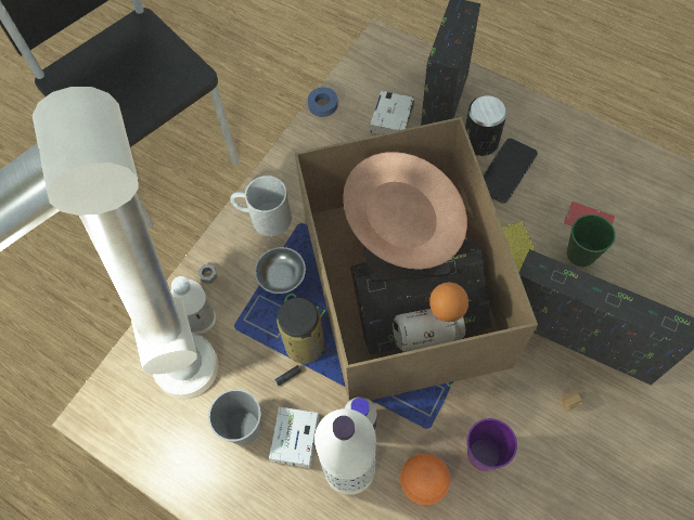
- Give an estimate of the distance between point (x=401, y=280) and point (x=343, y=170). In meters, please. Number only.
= 0.24
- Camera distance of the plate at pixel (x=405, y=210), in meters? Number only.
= 1.30
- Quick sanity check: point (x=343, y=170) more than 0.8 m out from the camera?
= yes
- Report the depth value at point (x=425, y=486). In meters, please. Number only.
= 1.20
